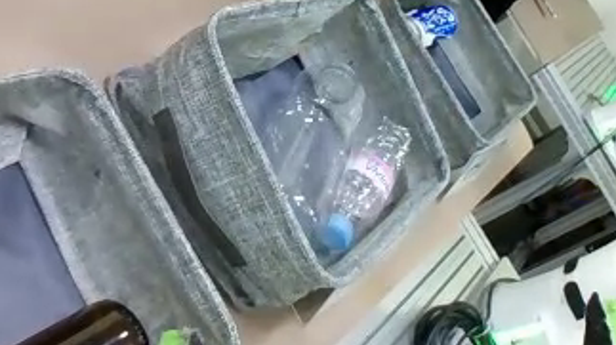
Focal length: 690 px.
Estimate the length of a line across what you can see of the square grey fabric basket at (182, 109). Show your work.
Real size ≈ 22.5 cm
Edge pixels: (223, 11), (361, 272)
Size in the image = sqrt((361 - 223)^2 + (272 - 11)^2) = 295 px
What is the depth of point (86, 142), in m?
0.437
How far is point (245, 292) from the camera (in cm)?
51.5
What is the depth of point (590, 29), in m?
2.561
